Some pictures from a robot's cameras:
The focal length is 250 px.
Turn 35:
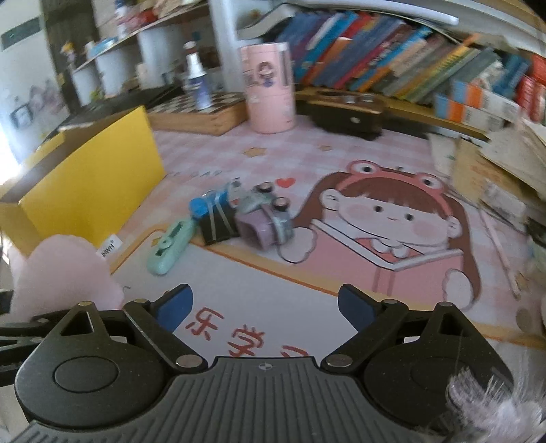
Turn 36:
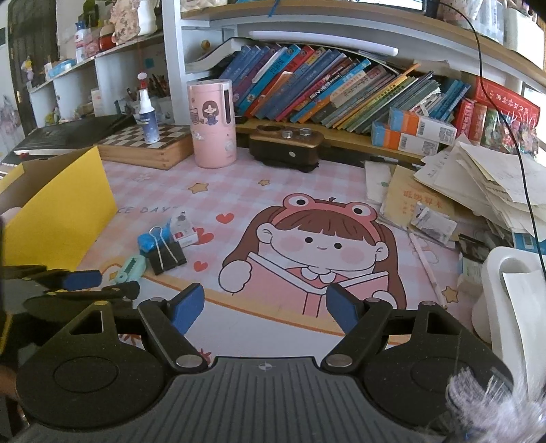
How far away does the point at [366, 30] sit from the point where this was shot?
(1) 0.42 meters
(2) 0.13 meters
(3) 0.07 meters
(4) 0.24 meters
(1) 0.42 meters
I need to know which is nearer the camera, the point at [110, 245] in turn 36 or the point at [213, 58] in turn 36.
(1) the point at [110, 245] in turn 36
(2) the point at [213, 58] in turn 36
(1) the point at [110, 245] in turn 36
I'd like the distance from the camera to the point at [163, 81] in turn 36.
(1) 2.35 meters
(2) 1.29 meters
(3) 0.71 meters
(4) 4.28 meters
(3) 0.71 meters
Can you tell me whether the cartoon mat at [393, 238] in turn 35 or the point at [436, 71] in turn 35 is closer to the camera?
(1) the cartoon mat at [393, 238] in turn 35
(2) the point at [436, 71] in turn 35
(1) the cartoon mat at [393, 238] in turn 35
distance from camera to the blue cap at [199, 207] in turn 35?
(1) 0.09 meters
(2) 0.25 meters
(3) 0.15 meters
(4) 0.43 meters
(2) 0.25 meters
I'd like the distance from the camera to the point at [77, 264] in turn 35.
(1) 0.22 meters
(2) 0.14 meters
(2) 0.14 meters
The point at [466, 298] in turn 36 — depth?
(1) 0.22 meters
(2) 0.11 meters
(1) 0.22 meters
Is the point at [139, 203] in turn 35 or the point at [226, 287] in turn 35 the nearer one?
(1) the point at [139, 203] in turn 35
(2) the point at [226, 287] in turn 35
(2) the point at [226, 287] in turn 35
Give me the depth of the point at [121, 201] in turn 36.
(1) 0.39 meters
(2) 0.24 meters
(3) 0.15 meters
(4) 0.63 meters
(1) 0.39 meters
